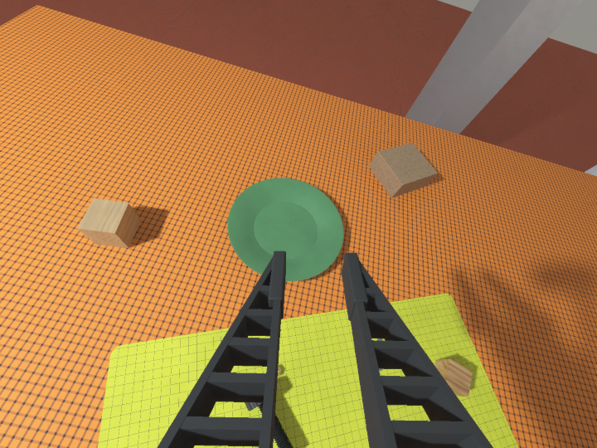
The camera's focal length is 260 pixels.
Could you estimate how far point column 328, row 248 is from the camera? A rough figure will do. Answer in a sentence. -> Point column 328, row 248 sits about 46 cm away.
Say the depth of the box at column 402, row 169. A rough figure will do. Tell me briefly. -> 54 cm from the camera.
How far do you reckon the box at column 402, row 169 is from the plate at column 285, row 227? A rough figure will do. Tell me briefly. -> Approximately 28 cm.
